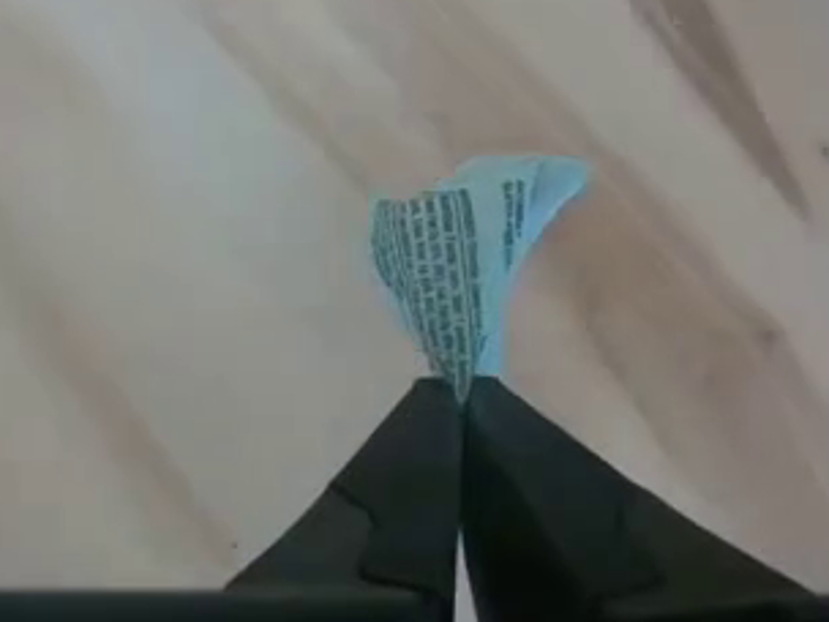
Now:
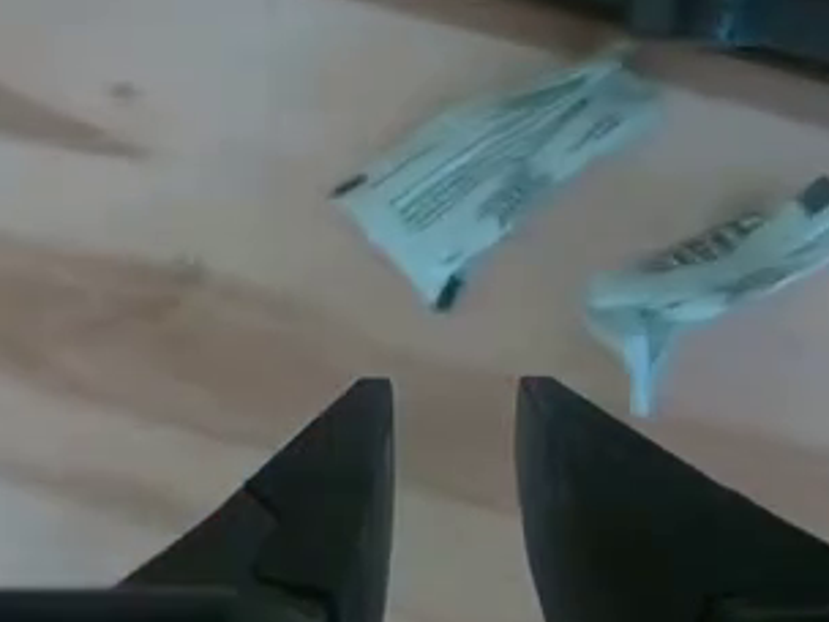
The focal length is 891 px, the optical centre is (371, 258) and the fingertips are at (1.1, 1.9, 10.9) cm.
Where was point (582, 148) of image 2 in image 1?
out of view
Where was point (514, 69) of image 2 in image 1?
out of view
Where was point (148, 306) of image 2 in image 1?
[717, 332]
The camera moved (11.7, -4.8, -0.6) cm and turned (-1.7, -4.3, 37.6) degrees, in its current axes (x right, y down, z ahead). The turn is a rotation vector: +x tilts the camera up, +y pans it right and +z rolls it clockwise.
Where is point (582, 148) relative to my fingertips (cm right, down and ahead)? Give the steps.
Match in image 1: out of view, so can't triangulate
Estimated depth: about 16.6 cm
Right of the camera = (x - centre x) * depth / focal length = (582 - 371) * 16.6 / 891 = 3.9 cm
Down from the camera = (y - centre y) * depth / focal length = (148 - 258) * 16.6 / 891 = -2.0 cm
From the fingertips = (right, down, depth) - fingertips = (3.9, -2.0, 16.6) - (1.1, 1.9, 10.9) = (2.8, -3.9, 5.7) cm
Between the fingers? no
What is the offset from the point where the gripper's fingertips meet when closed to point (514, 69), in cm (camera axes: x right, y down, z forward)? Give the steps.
Match in image 1: out of view, so can't triangulate
Estimated depth: about 17.0 cm
Right of the camera = (x - centre x) * depth / focal length = (514 - 371) * 17.0 / 891 = 2.7 cm
Down from the camera = (y - centre y) * depth / focal length = (69 - 258) * 17.0 / 891 = -3.6 cm
From the fingertips = (right, down, depth) - fingertips = (2.7, -3.6, 17.0) - (1.1, 1.9, 10.9) = (1.6, -5.5, 6.1) cm
Between the fingers? no
